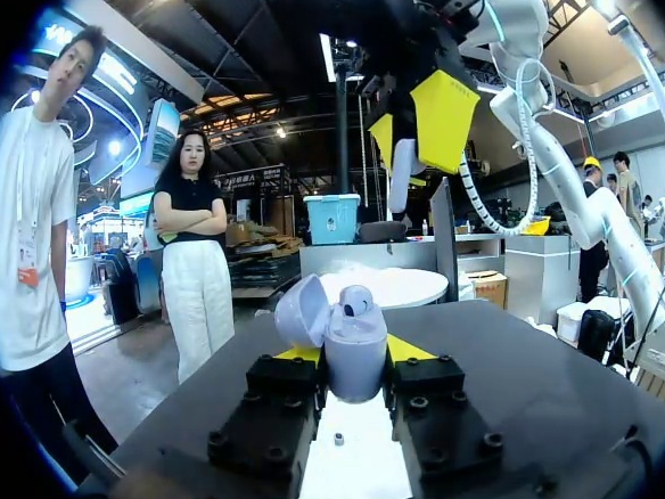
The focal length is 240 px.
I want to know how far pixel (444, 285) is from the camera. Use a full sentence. The range from the camera to pixel (444, 285) is 91.8cm.
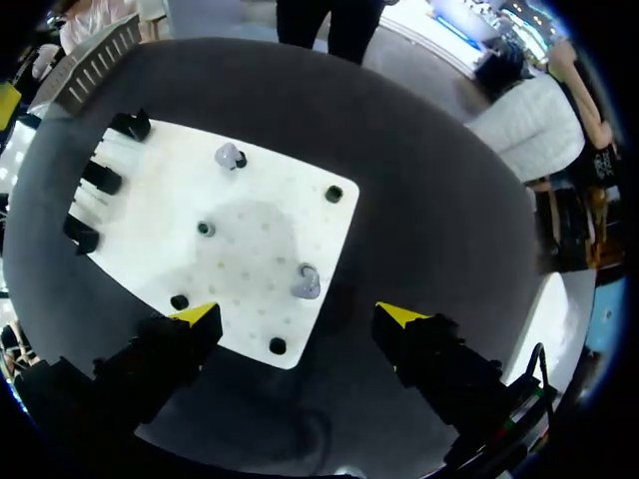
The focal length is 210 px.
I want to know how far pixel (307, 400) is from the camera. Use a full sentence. The range from the camera to pixel (307, 400) is 13.9cm.
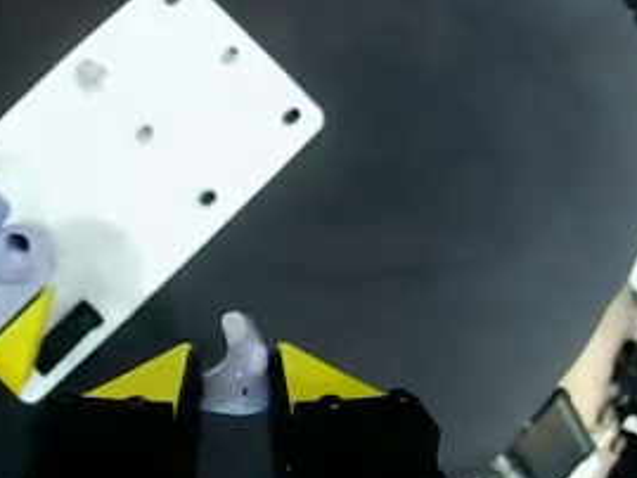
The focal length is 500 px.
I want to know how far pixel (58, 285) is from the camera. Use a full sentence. The range from the camera to pixel (58, 285) is 30.1cm.
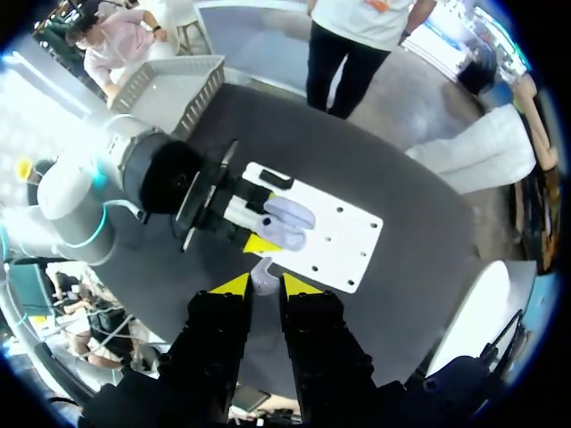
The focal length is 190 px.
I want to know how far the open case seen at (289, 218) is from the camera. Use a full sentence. The range from the camera to the open case seen at (289, 218) is 16.5cm.
